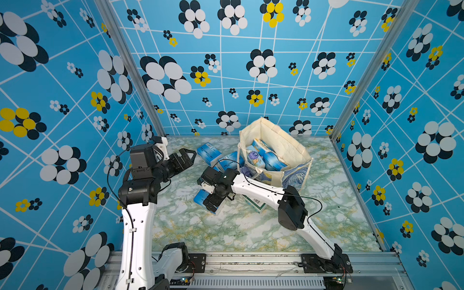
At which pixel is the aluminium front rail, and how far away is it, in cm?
(221, 264), 76.4 cm
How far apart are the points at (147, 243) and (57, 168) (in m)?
0.40
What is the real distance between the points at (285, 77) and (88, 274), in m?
1.22
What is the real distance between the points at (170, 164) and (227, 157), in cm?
48.2
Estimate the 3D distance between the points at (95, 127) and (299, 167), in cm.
82.2
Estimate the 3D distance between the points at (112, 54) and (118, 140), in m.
0.38
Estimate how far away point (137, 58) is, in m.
0.86
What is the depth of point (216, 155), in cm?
103.8
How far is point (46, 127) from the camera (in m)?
0.51
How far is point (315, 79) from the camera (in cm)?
95.6
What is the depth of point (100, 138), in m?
0.72
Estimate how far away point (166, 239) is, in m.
0.82
